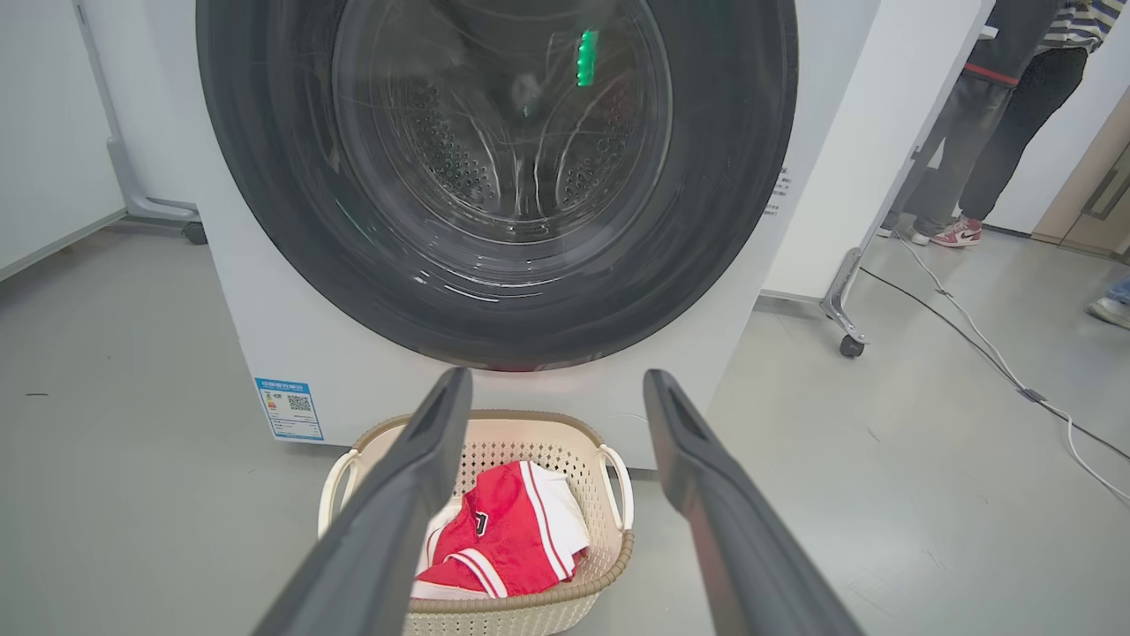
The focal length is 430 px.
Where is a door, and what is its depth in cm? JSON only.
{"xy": [495, 177], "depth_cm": 43.9}
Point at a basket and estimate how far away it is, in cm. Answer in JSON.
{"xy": [610, 548], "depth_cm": 41.7}
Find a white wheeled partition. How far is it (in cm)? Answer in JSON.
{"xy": [882, 151], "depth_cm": 92.7}
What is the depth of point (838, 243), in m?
1.05
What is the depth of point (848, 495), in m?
0.67
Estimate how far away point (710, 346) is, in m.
0.52
